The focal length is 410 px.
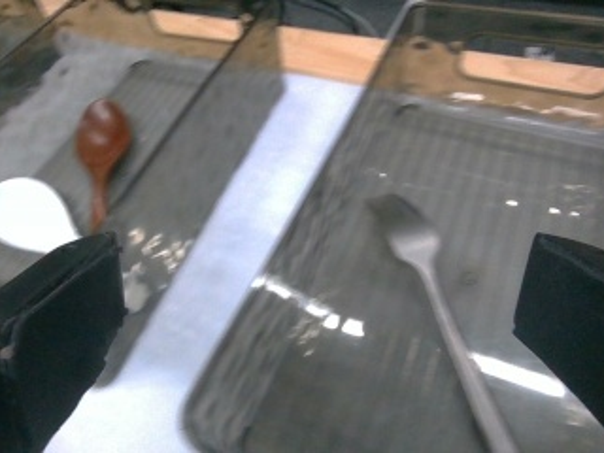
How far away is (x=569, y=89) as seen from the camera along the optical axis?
0.253 m

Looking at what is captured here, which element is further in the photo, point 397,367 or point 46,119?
point 46,119

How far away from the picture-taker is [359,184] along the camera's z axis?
25.2 centimetres

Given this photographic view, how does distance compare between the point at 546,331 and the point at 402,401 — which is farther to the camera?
the point at 402,401

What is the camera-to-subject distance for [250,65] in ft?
0.851

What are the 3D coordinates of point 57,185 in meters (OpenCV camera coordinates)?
(-0.177, -0.029, 0.286)

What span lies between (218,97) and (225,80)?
0.038ft

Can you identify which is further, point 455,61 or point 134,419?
point 455,61

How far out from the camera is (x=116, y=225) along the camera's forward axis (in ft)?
0.574

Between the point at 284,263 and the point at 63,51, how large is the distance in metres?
0.259

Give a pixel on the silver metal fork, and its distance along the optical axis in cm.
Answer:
(433, 291), 22.1 cm

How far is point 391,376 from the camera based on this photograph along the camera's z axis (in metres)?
0.198

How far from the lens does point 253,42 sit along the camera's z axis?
25.6cm

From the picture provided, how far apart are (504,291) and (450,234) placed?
4.1 centimetres

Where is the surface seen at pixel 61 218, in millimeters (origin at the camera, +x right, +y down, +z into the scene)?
(-154, -5, 253)

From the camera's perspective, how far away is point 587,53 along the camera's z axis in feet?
0.761

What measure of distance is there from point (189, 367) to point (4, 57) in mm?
233

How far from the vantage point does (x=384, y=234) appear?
0.243 metres
